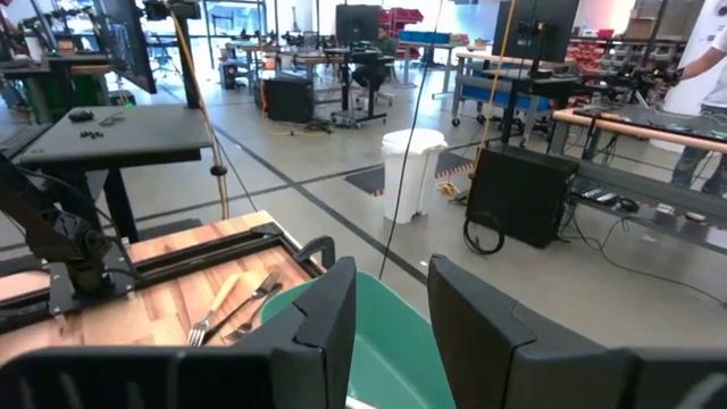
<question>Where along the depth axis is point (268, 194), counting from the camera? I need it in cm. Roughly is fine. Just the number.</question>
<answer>305</answer>
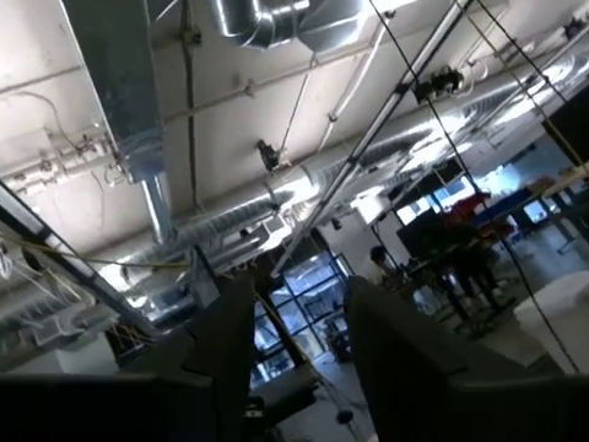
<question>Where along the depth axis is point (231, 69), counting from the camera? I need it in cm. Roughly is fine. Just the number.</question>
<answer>308</answer>
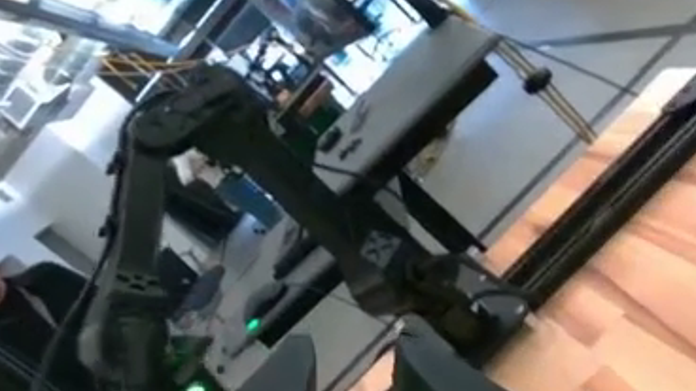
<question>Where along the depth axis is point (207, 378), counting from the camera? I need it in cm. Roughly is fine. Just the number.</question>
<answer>47</answer>
